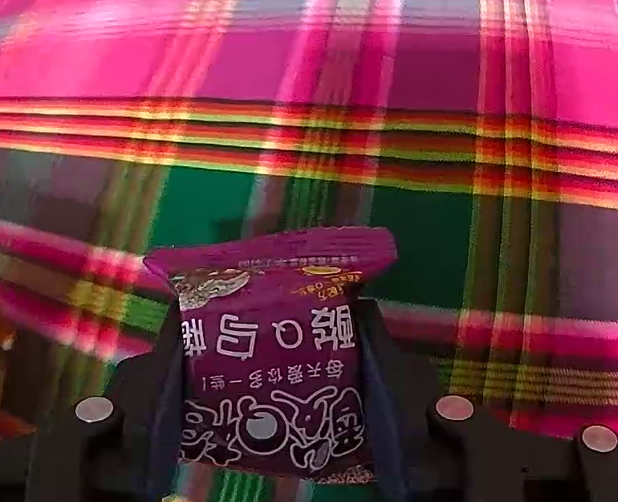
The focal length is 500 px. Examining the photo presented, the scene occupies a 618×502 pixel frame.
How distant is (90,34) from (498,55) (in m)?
0.204

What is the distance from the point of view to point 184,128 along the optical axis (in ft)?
0.613

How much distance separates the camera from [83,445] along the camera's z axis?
0.066m

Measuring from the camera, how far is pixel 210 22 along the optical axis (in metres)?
0.206

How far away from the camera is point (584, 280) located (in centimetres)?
13.4

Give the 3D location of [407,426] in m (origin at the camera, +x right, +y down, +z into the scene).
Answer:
(0.016, 0.028, 0.074)

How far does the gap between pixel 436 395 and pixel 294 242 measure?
54 millimetres

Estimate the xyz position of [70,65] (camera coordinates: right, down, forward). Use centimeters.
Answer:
(-12.3, -9.4, 22.1)

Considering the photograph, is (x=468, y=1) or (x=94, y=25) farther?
(x=94, y=25)

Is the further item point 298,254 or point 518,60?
point 518,60

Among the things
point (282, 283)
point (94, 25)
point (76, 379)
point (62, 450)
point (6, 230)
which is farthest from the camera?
point (94, 25)

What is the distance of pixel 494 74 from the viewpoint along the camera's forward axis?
0.539 feet

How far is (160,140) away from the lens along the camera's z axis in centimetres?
18.7

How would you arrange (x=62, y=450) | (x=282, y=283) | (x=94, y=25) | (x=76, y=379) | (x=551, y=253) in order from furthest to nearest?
(x=94, y=25), (x=76, y=379), (x=551, y=253), (x=282, y=283), (x=62, y=450)

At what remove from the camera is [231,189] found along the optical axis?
0.565 ft

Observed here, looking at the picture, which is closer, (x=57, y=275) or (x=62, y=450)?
(x=62, y=450)

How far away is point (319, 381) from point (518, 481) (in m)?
0.046

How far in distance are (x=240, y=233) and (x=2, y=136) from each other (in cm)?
15.3

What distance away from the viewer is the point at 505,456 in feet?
0.215

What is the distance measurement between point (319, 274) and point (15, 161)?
0.178 m

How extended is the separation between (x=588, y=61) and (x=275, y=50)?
127 mm

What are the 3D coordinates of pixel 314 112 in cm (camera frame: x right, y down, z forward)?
(0.2, -5.1, 17.6)

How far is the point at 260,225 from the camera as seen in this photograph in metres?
0.165
